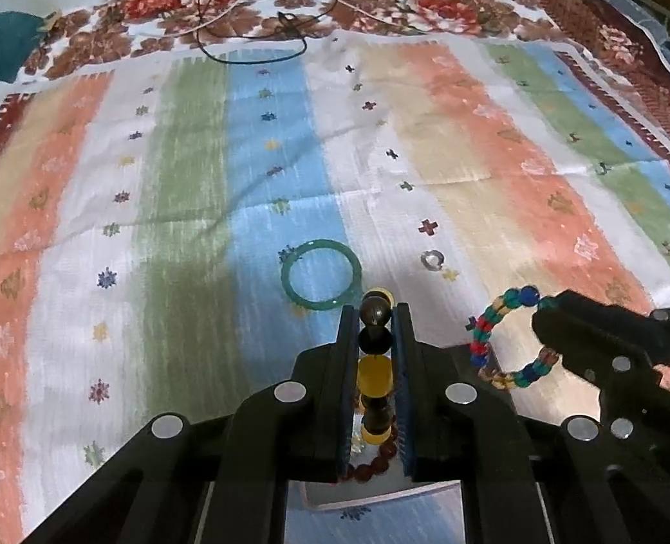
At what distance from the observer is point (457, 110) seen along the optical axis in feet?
1.743

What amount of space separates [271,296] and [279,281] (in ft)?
0.054

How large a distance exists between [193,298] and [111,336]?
8.6cm

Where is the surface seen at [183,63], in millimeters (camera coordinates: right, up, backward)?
(-273, 348, -581)

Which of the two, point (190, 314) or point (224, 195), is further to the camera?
point (224, 195)

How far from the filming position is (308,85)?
54.4 centimetres

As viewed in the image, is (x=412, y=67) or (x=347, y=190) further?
(x=412, y=67)

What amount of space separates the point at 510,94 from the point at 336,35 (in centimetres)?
34.0

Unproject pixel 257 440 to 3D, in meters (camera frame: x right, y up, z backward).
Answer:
(-0.015, -0.031, -0.068)

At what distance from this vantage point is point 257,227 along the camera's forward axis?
15.48 inches

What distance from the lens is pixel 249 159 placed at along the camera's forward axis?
0.451 m

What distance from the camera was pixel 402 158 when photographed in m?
0.454

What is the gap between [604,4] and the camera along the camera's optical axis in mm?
778

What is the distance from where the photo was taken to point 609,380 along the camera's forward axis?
0.103 meters

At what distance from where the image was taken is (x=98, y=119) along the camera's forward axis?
1.604ft

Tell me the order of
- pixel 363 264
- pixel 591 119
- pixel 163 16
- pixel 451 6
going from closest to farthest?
pixel 363 264 → pixel 591 119 → pixel 163 16 → pixel 451 6

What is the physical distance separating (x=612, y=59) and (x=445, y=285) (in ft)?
3.021

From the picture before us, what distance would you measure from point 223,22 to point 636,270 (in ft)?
2.747

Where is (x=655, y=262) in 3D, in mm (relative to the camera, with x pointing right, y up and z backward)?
(399, -2, -378)

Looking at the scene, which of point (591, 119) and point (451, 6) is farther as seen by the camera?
point (451, 6)

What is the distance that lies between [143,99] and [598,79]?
0.939 meters

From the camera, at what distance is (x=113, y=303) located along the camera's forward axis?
331 mm

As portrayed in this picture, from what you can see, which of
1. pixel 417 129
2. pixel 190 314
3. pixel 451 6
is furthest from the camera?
pixel 451 6
